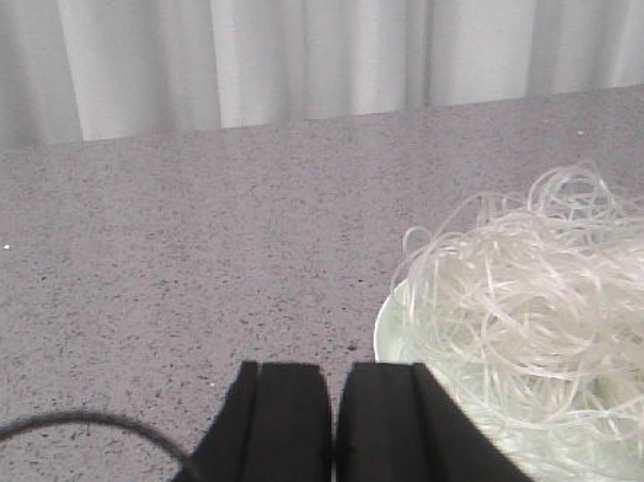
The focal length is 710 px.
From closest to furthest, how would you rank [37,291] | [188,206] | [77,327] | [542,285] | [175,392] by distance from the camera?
[542,285] < [175,392] < [77,327] < [37,291] < [188,206]

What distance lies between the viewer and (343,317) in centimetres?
42.5

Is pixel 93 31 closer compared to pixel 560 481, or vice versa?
pixel 560 481

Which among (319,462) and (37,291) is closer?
(319,462)

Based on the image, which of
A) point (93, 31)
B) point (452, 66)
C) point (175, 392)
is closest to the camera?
point (175, 392)

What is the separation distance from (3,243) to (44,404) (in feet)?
0.61

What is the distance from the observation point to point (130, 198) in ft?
1.87

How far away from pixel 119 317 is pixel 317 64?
0.36 meters

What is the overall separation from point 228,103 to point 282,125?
0.179 feet

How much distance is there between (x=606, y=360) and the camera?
30.9 cm

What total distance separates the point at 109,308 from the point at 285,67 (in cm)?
33.2

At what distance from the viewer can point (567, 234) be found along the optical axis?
35.9cm

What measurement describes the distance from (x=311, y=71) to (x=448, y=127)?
0.14 meters

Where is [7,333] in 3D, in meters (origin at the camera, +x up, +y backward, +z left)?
(-0.054, -0.422, 0.183)

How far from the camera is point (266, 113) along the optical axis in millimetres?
690

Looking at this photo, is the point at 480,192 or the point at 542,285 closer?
the point at 542,285

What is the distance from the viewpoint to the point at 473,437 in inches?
3.54

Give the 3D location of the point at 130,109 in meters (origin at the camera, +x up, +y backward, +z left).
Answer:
(0.122, -0.669, 0.178)

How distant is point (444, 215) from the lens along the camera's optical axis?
531 mm

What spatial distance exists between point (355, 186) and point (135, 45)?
0.24 meters

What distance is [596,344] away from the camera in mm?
312

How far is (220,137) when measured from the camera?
66.9cm

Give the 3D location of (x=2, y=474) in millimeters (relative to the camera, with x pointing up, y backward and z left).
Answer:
(-107, -333, 147)
